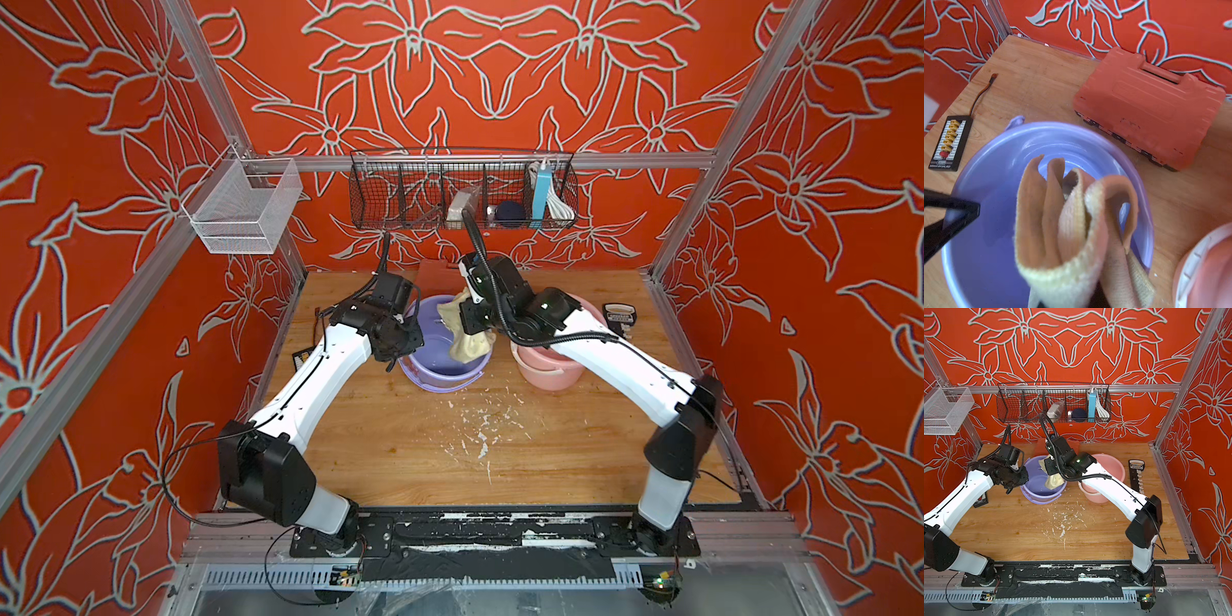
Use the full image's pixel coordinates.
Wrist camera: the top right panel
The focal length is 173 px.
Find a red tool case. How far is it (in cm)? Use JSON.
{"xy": [1150, 107], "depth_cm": 36.0}
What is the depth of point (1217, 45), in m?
0.352
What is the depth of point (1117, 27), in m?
0.428
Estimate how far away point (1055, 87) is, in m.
0.491
